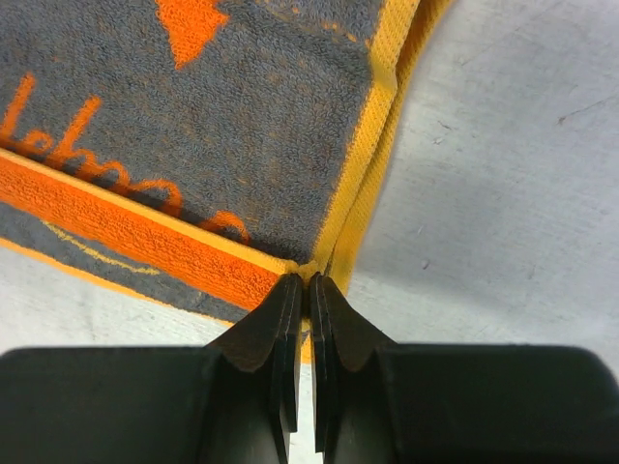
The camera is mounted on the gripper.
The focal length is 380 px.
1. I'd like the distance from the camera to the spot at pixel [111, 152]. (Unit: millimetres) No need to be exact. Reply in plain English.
The depth at the spot at pixel [111, 152] is 159mm.
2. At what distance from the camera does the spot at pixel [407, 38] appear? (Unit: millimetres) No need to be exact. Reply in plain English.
The camera sees the spot at pixel [407, 38] at a depth of 114mm.
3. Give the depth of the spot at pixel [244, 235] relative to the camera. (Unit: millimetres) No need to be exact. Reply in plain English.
The spot at pixel [244, 235] has a depth from the camera of 161mm.
